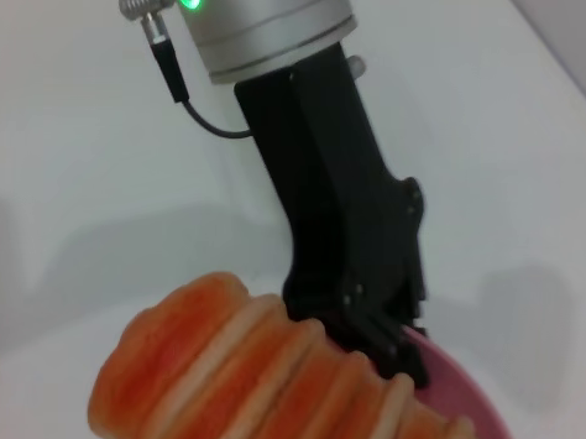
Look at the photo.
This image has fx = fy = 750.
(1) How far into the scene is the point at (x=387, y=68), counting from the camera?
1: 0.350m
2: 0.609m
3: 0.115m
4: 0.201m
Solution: 2
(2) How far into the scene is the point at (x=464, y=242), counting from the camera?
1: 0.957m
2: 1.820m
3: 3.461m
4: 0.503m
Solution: 4
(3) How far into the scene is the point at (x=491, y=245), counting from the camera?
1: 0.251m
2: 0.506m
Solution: 2
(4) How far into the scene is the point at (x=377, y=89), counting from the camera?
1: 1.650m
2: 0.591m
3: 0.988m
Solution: 2
